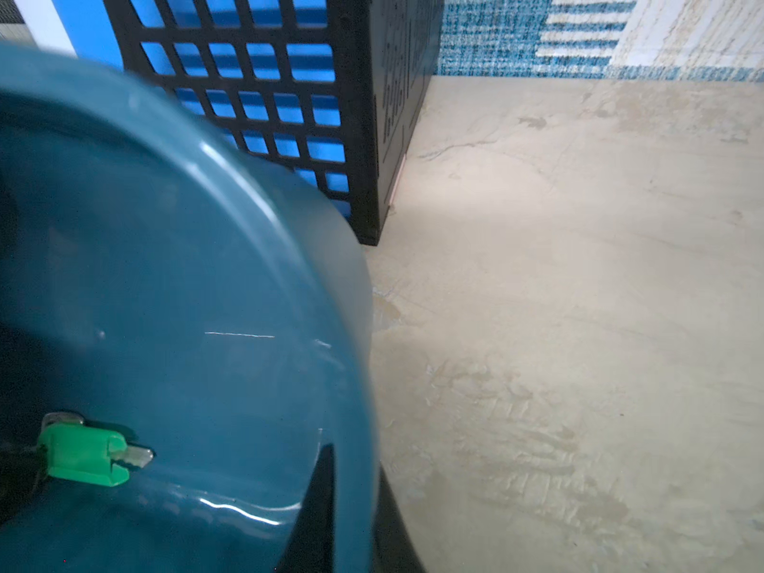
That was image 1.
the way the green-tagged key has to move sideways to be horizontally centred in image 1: right.
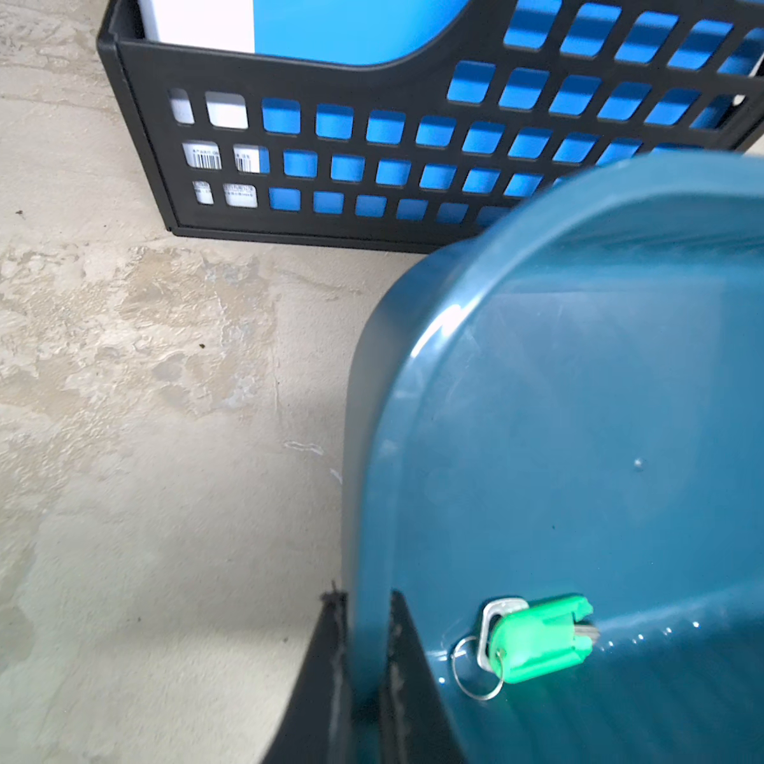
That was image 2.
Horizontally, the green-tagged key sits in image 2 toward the right.
